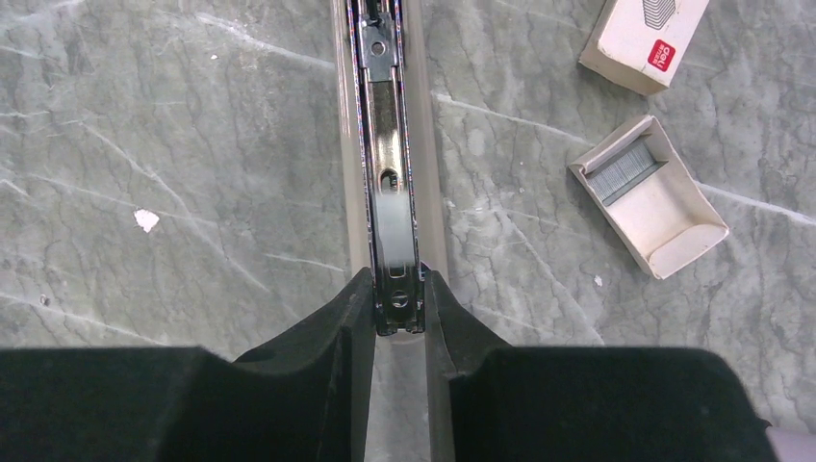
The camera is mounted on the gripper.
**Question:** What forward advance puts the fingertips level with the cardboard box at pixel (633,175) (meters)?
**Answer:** Along where the gripper points, the separation between its tips and the cardboard box at pixel (633,175) is 0.036 meters.

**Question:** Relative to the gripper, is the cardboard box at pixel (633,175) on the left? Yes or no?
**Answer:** No

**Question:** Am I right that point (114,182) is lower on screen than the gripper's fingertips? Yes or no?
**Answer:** No.

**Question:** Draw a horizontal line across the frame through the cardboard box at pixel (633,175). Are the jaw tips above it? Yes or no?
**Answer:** No.

